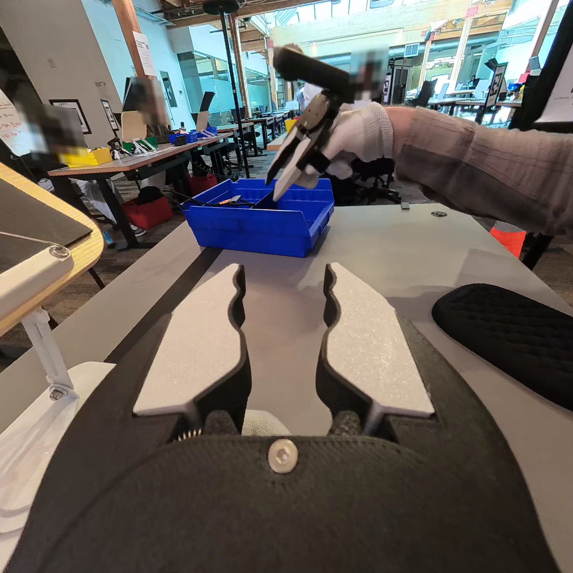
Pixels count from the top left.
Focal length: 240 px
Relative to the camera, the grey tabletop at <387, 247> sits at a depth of 19.8 inches.
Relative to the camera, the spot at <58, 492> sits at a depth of 1.9 inches.
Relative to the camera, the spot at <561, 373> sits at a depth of 9.6 inches.
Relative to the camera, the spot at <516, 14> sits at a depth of 185.0 inches.
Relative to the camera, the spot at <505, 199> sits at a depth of 13.4 inches.
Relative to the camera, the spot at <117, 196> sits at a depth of 98.6 inches.
